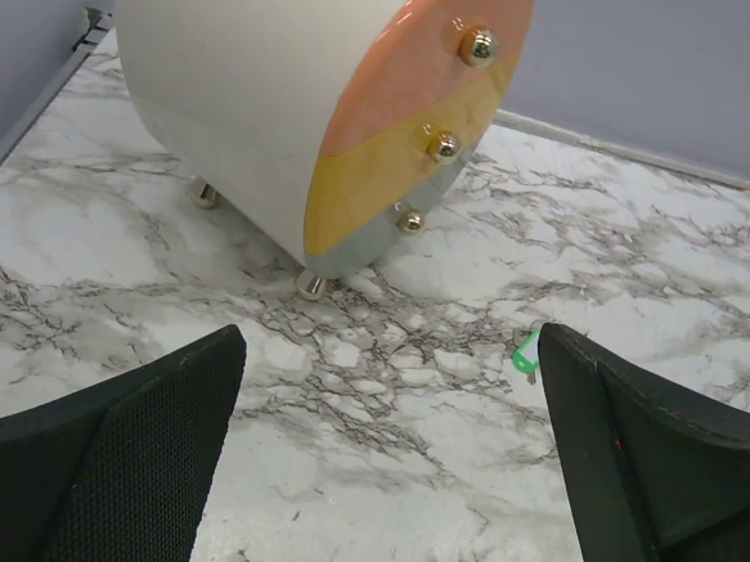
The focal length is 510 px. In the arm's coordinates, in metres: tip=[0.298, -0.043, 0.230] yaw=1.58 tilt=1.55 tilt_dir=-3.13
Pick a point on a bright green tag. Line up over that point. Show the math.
Bright green tag: pixel (524, 359)
Spot straight below the gripper: (308, 513)
Gap right in the picture ≈ 0.163 m
Gap up in the picture ≈ 0.129 m
Picture right, in the arm's axes = (cos(yaw), sin(yaw)) = (cos(1.58), sin(1.58)) = (-0.009, 1.000)
Picture up, in the arm's axes = (-sin(yaw), cos(yaw)) = (-1.000, -0.009)
Move = gap right × picture right + gap up × picture up = 0.163 × (-0.009, 1.000) + 0.129 × (-1.000, -0.009) = (-0.130, 0.162) m
Target = tip + move = (0.298, -0.043) + (-0.130, 0.162) = (0.168, 0.119) m
Length of the move = √((-0.130)² + 0.162²) = 0.208 m
Lined up to begin with (within 0.02 m)? 0.208 ≥ 0.02, so no
